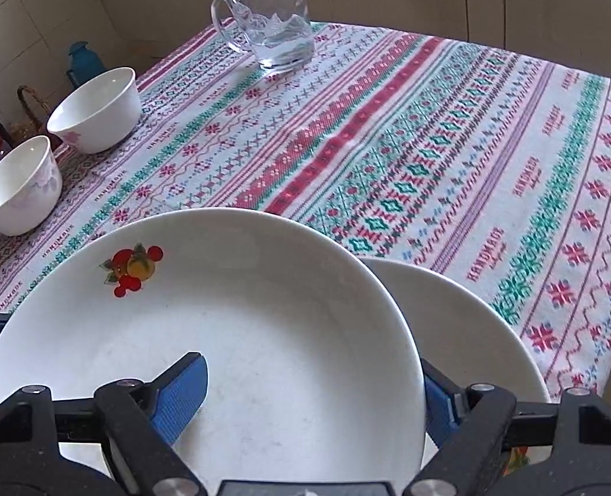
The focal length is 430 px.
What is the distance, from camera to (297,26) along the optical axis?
0.385 m

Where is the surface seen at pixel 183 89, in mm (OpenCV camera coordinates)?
(-136, -178, 453)

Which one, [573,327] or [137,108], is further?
[137,108]

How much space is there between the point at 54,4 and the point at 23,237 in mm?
1644

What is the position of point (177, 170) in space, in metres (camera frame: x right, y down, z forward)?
(-0.109, -0.067, 0.358)

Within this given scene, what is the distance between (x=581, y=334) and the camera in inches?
7.31

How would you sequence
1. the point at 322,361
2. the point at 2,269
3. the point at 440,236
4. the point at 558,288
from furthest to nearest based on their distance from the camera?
the point at 2,269 → the point at 440,236 → the point at 558,288 → the point at 322,361

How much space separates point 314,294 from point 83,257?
0.325 ft

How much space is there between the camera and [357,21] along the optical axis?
99.2 centimetres

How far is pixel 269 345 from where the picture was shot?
0.529 ft

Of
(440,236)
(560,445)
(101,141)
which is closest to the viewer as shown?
(560,445)

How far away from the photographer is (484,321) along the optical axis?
0.147 m

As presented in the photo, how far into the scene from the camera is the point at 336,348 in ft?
0.483

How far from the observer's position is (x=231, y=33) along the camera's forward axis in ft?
1.715

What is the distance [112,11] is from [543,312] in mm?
2002

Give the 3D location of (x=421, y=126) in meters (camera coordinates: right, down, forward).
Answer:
(0.087, -0.092, 0.313)

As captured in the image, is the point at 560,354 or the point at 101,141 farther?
the point at 101,141

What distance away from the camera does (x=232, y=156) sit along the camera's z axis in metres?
0.349

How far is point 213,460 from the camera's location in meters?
0.138

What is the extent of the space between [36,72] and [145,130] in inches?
61.38

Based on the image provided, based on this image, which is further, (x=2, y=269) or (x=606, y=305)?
(x=2, y=269)

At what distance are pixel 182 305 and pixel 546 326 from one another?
175 millimetres

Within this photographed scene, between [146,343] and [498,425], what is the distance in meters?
0.140
